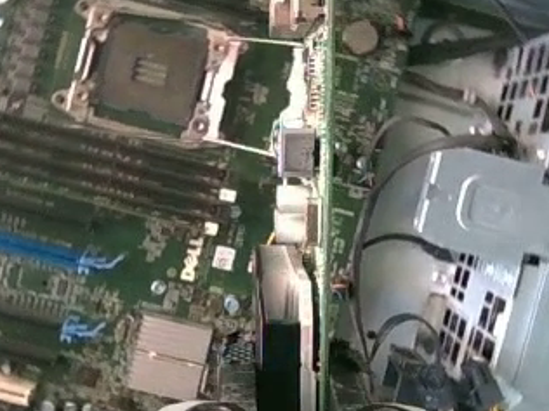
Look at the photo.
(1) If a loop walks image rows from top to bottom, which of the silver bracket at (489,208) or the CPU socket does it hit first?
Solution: the CPU socket
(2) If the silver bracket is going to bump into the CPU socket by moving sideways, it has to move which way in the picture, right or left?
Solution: left
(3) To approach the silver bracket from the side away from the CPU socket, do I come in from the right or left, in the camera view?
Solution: right
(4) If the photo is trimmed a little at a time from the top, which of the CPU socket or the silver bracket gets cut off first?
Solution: the CPU socket
